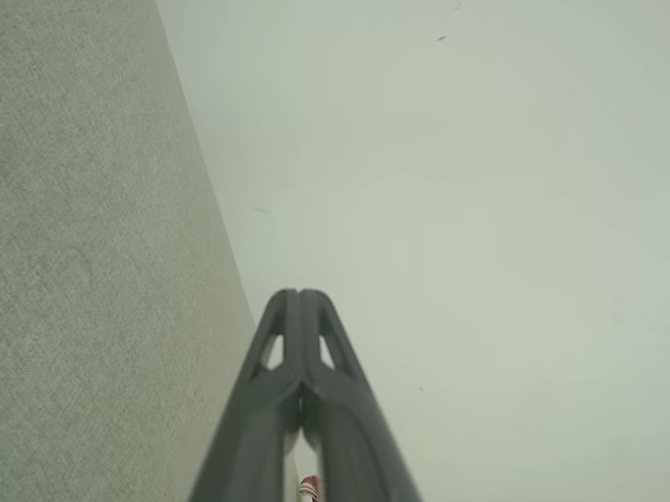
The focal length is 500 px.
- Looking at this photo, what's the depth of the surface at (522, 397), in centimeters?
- 82.7 centimeters.
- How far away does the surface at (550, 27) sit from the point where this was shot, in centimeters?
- 54.6 centimeters.
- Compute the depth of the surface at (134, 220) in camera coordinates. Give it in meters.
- 0.255 meters.
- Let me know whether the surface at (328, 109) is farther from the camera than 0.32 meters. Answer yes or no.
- Yes.
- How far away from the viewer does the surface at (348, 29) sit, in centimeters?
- 54.2 centimeters.
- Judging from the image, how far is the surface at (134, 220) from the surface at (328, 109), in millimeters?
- 379 millimeters.
